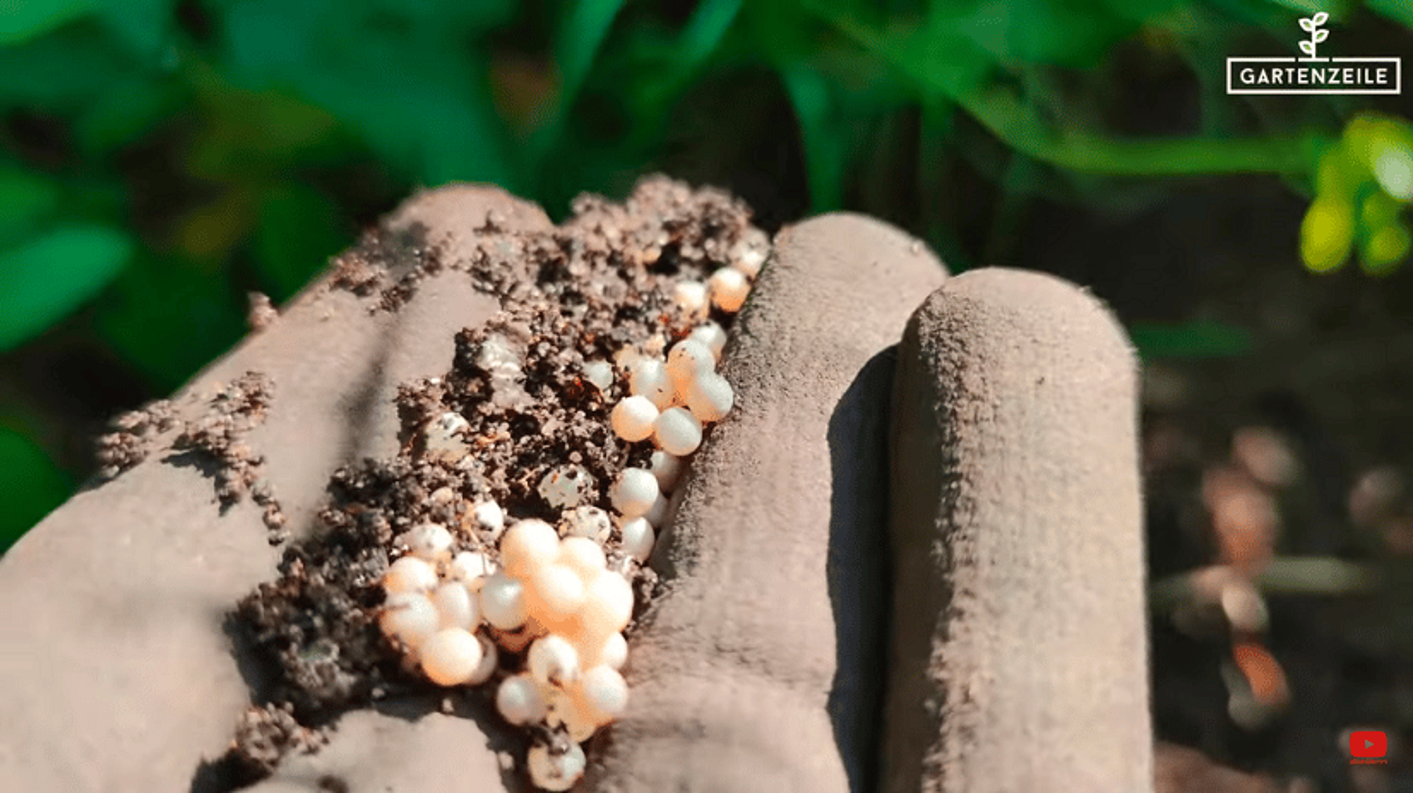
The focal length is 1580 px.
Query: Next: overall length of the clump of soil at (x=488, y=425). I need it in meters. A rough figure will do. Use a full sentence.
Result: Physically, the clump of soil at (x=488, y=425) is about 0.06 meters in length.
